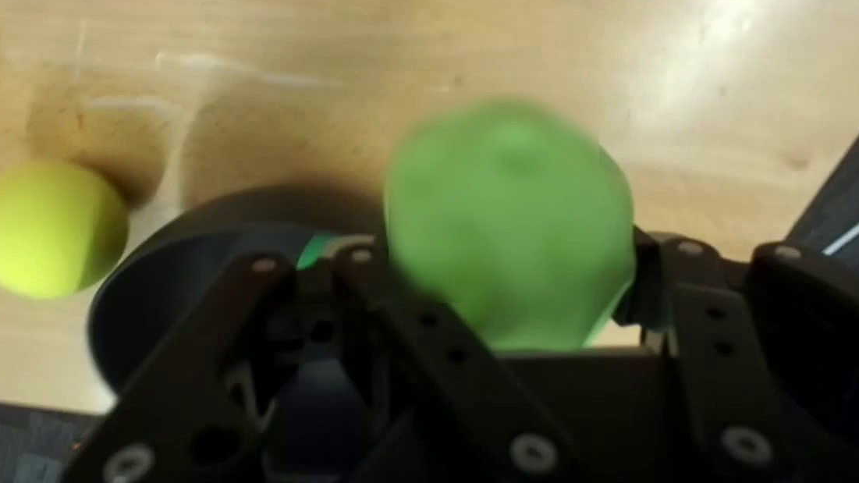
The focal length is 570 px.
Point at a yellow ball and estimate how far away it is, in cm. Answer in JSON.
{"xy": [46, 226], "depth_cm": 22.9}
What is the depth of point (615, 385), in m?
0.09
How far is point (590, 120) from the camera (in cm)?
24.6
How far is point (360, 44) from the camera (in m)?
0.23
